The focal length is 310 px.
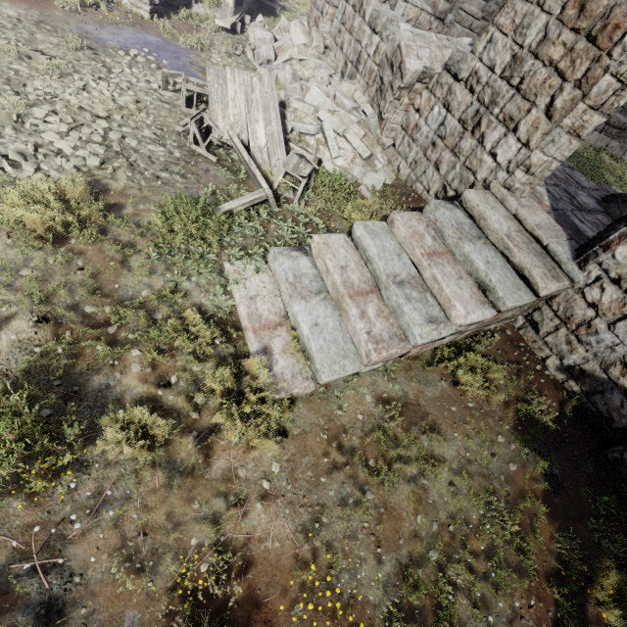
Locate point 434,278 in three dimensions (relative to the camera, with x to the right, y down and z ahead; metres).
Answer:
(1.97, -0.57, 5.10)

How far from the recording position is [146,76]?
720 centimetres

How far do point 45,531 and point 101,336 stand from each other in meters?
1.91

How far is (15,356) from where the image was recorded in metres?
3.39

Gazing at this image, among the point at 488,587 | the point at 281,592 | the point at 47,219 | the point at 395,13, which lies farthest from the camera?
the point at 395,13

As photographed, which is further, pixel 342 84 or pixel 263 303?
pixel 342 84

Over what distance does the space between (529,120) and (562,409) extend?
5.10 m

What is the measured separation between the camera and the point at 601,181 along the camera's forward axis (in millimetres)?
9391

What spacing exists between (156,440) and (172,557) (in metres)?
1.19

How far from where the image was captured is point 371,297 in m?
5.05

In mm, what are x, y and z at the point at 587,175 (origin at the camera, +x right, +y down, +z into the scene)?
(7888, -3965, 9031)

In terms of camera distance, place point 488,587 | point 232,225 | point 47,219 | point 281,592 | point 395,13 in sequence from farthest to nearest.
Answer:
1. point 395,13
2. point 232,225
3. point 47,219
4. point 488,587
5. point 281,592

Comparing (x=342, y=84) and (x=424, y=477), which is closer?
(x=424, y=477)

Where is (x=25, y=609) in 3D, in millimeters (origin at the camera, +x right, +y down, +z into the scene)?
(-2429, 2504, 2648)

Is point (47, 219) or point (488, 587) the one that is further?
point (47, 219)

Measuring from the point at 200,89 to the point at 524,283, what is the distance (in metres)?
7.48

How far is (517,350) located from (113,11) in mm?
12976

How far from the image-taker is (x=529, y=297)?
16.8ft

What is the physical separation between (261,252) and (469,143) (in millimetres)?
4966

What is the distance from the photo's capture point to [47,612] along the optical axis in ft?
8.90

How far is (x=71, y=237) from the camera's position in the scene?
4363 mm

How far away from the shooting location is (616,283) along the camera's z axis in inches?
191

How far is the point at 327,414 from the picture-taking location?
4488 mm
